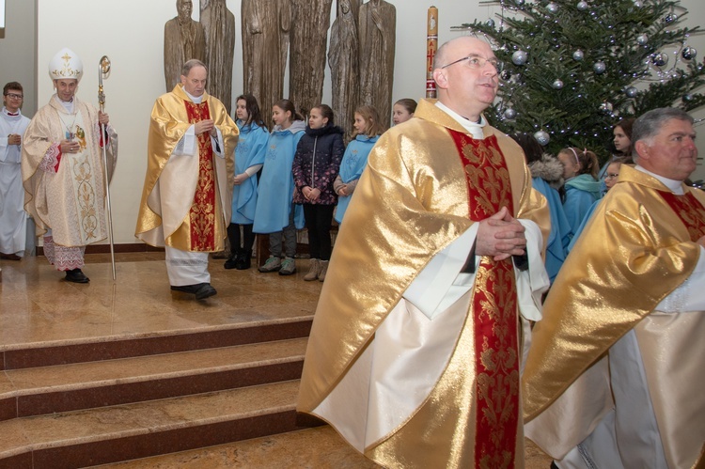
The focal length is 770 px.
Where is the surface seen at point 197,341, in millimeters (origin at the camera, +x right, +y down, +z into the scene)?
(-1006, 697, 5023)

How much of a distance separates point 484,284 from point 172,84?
6.27m

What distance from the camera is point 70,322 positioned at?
5.05 metres

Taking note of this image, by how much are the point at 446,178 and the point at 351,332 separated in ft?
2.23

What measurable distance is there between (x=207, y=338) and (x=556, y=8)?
475cm

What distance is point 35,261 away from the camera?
7809 millimetres

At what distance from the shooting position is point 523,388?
136 inches

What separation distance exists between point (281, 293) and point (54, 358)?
7.00 ft

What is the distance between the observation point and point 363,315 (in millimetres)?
2852

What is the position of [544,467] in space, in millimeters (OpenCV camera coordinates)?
(1023, 1241, 4109)

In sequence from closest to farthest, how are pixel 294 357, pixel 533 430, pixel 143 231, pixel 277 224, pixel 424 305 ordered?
1. pixel 424 305
2. pixel 533 430
3. pixel 294 357
4. pixel 143 231
5. pixel 277 224

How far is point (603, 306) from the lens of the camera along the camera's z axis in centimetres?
327

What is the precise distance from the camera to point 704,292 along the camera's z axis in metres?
3.15

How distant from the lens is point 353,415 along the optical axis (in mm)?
2996

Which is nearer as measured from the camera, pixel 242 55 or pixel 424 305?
pixel 424 305

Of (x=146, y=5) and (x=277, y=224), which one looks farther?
(x=146, y=5)

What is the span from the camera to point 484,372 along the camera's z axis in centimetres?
286

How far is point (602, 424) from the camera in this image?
11.6ft

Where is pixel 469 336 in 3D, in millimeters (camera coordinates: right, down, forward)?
(436, 382, 2877)

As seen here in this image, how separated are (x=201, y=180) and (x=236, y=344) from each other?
4.74 ft

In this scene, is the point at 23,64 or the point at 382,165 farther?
the point at 23,64

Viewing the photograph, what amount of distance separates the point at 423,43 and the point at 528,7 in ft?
8.00

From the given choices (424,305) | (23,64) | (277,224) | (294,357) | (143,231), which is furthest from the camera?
(23,64)
